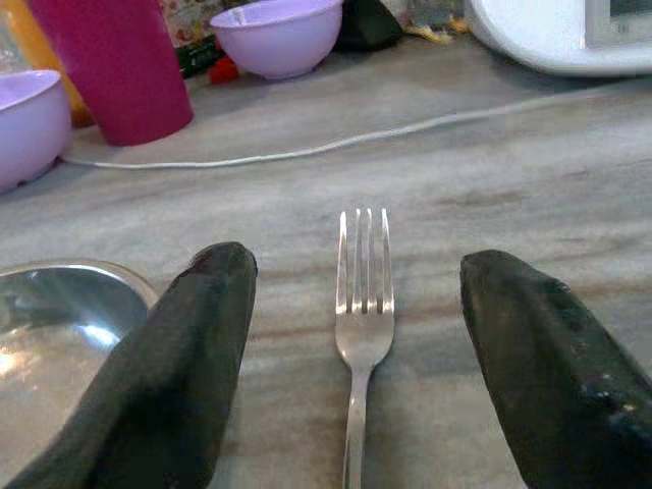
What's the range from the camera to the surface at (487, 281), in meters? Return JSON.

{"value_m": 0.09}

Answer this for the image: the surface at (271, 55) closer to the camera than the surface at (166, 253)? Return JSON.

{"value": false}

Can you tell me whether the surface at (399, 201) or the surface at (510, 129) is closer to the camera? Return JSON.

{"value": "surface at (399, 201)"}

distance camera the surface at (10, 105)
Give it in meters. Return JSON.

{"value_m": 0.28}

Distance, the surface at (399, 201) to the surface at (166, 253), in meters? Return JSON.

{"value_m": 0.13}

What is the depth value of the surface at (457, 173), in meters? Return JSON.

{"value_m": 0.24}

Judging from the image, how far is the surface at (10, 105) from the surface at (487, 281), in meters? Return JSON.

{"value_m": 0.33}

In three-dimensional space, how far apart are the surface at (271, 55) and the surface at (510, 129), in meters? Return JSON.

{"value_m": 0.25}

